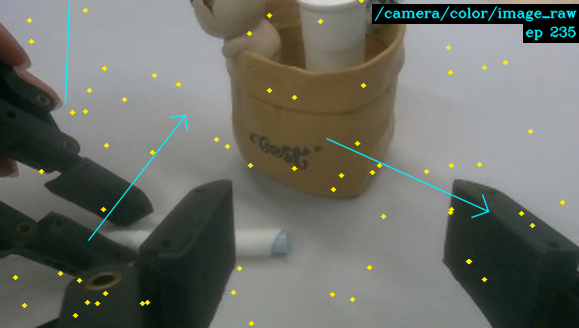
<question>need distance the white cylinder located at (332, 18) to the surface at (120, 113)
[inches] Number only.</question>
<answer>7.5</answer>
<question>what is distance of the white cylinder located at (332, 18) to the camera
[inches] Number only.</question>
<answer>5.1</answer>
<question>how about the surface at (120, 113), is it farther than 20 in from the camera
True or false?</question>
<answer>False.</answer>
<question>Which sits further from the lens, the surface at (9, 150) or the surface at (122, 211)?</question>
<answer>surface at (122, 211)</answer>
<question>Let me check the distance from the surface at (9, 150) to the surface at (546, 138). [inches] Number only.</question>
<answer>10.4</answer>
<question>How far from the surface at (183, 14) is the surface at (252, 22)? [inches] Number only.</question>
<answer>9.9</answer>
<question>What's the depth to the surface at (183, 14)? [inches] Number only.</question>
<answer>14.4</answer>
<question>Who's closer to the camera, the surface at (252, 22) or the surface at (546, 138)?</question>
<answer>surface at (252, 22)</answer>
